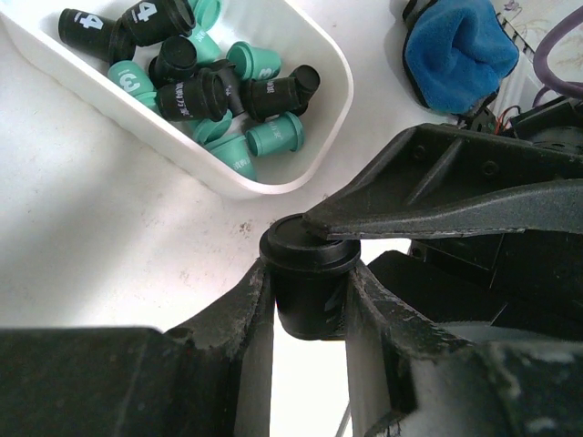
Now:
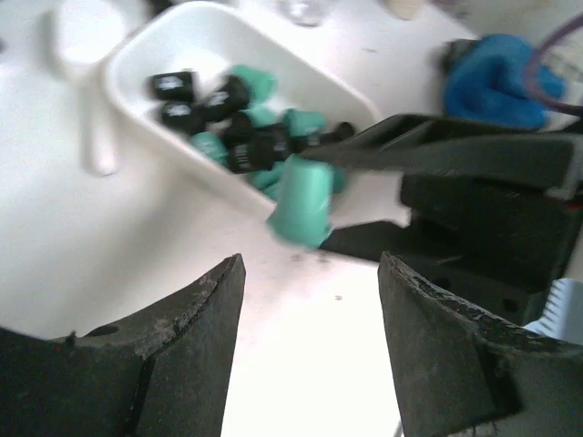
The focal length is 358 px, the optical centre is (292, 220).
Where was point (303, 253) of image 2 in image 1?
[252, 222]
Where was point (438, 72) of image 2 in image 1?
[397, 18]
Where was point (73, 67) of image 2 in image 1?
out of view
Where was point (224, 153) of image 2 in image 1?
[152, 92]
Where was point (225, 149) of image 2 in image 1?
[153, 87]
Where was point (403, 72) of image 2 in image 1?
[364, 14]
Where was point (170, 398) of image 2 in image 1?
on the gripper
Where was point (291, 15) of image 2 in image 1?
out of view
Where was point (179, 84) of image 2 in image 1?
out of view
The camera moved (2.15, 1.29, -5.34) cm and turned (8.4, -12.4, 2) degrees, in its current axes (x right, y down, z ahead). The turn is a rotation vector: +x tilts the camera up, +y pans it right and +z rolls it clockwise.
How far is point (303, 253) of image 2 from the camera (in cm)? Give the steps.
Match in image 1: (252, 222)
Lens distortion: small
Without the rotation = (252, 222) rotated by (-8.4, 12.4, -2) degrees = (331, 275)
Disparity in x = 331 - 303 = 28 px
Pixels from centre = 331 - 292 = 39 px
Depth = (focal length * move right - pixels from centre * move ahead) / disparity = (358 * 2.15 - 39 * (-5.34)) / 28 = (769.7 - (-208.26)) / 28 = 977.96 / 28 = 34.9 cm
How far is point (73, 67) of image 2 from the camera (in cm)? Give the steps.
Match in image 1: out of view, so can't triangulate
Depth ~ 32.5 cm
